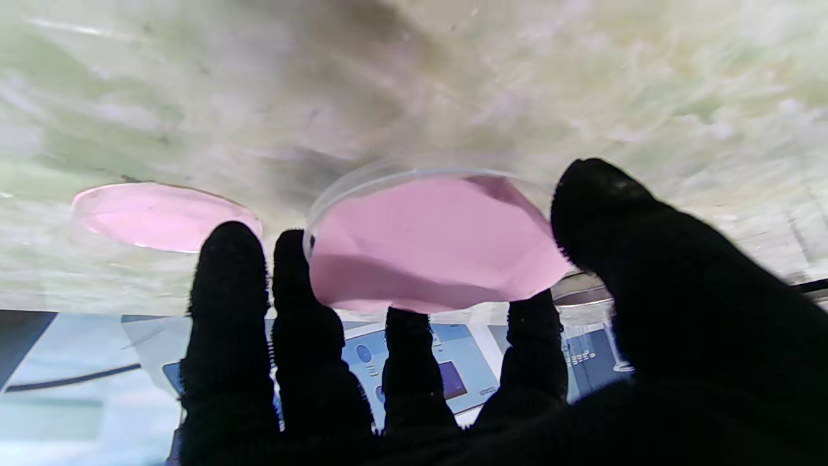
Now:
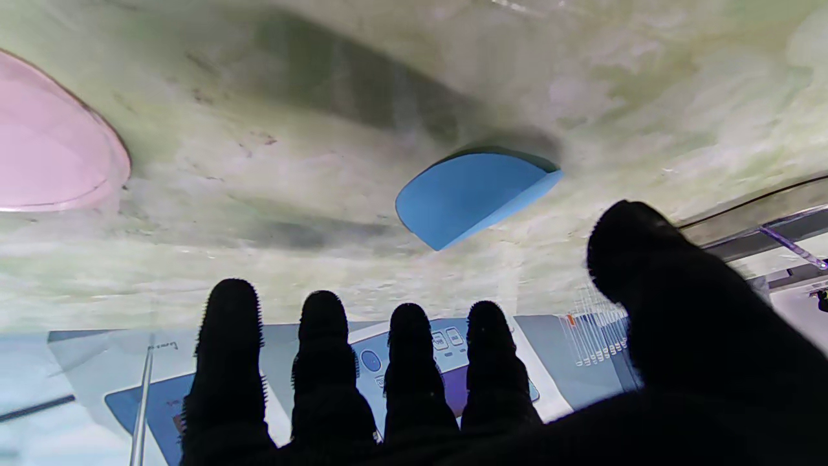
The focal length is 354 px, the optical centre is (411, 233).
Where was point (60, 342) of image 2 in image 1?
[130, 323]
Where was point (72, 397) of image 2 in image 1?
[139, 365]
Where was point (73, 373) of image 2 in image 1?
[140, 347]
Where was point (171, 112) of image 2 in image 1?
[290, 219]
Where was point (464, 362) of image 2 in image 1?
[440, 361]
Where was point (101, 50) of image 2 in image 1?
[274, 203]
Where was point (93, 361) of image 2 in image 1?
[154, 339]
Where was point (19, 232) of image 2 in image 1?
[177, 260]
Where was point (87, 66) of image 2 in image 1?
[265, 207]
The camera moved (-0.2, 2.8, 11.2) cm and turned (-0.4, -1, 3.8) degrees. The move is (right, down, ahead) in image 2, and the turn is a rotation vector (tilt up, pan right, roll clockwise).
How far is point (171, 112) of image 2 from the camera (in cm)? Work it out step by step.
Match in image 1: (290, 219)
Lens distortion: small
With the camera's turn undone = (290, 219) rotated by (0.4, 1, -3.8) degrees = (296, 224)
Shift in x = 296 - 171 = 125 px
Pixels from centre = 296 - 411 = -115 px
Depth = (focal length * move right - pixels from centre * move ahead) / shift = (354 * (-0.2) - (-115) * 11.2) / 125 = (-70.8 - (-1288)) / 125 = 1217.2 / 125 = 9.7 cm
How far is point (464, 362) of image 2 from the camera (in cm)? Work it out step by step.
Match in image 1: (440, 361)
Lens distortion: small
With the camera's turn undone = (440, 361) rotated by (0.4, 1, -3.8) degrees = (454, 356)
Shift in x = 454 - 464 = -10 px
Pixels from centre = 454 - 411 = 43 px
Depth = (focal length * move right - pixels from centre * move ahead) / shift = (354 * (-0.2) - 43 * 11.2) / (-10) = (-70.8 - 481.6) / (-10) = -552.4 / (-10) = 55.2 cm
